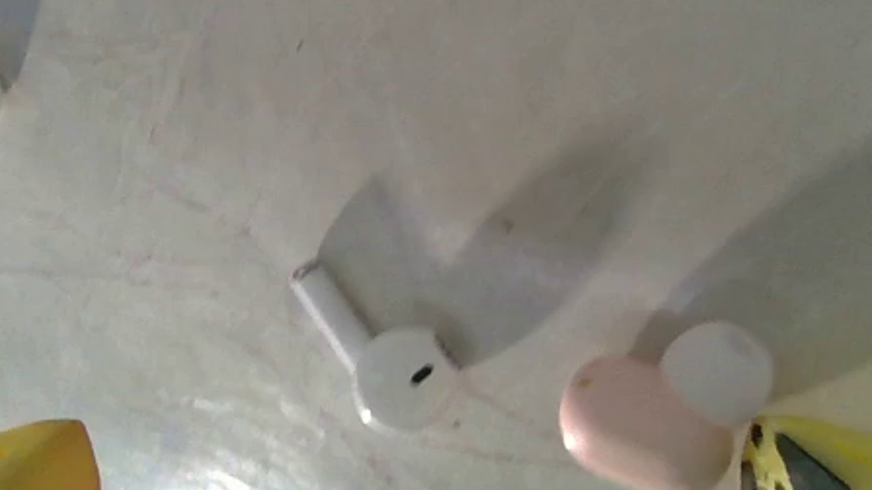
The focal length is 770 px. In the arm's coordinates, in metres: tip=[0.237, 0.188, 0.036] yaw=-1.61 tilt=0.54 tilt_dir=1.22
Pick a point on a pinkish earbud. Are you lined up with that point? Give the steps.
Pinkish earbud: pixel (648, 414)
Spot straight below the gripper: (506, 354)
Error right in the image ~ 0.023 m
Error up in the image ~ 0.002 m
Image right, in the arm's axes = (cos(yaw), sin(yaw)) = (cos(-1.61), sin(-1.61)) = (-0.039, -0.999)
Image up, in the arm's axes = (-sin(yaw), cos(yaw)) = (0.999, -0.039)
Move = error right * image right + error up * image up = 0.023 * (-0.039, -0.999) + 0.002 * (0.999, -0.039) = (0.001, -0.023) m
Goal = tip + move = (0.237, 0.188) + (0.001, -0.023) = (0.238, 0.165) m
Distance to move = sqrt(0.001**2 + (-0.023)**2) = 0.023 m
Lined up (within 0.02 m)? 0.023 >= 0.02, so no
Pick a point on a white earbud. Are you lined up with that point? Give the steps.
White earbud: pixel (385, 364)
Spot straight below the gripper: (506, 354)
Error right in the image ~ -0.016 m
Error up in the image ~ -0.002 m
Image right, in the arm's axes = (cos(yaw), sin(yaw)) = (cos(-1.61), sin(-1.61)) = (-0.039, -0.999)
Image up, in the arm's axes = (-sin(yaw), cos(yaw)) = (0.999, -0.039)
Move = error right * image right + error up * image up = -0.016 * (-0.039, -0.999) + (-0.002) * (0.999, -0.039) = (-0.001, 0.016) m
Goal = tip + move = (0.237, 0.188) + (-0.001, 0.016) = (0.236, 0.204) m
Distance to move = sqrt((-0.001)**2 + 0.016**2) = 0.016 m
Lined up (within 0.02 m)? 0.016 < 0.02, so yes
